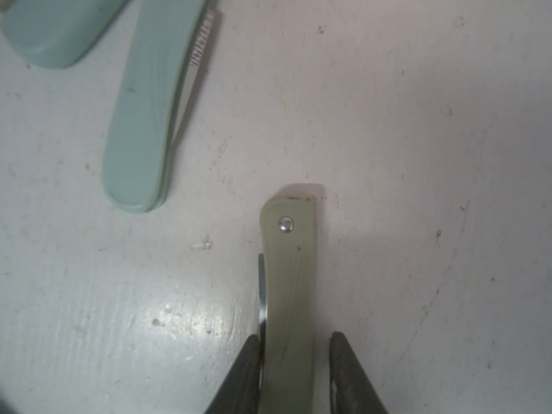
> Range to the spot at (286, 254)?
About 8.3cm.
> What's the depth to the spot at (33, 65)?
About 9.1cm.
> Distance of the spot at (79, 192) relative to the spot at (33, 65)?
About 5.0cm.
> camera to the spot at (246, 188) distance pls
About 9.2cm.
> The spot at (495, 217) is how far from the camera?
About 9.4cm.
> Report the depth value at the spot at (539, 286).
About 9.3cm.
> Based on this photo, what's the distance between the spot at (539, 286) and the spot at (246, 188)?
About 12.2cm.
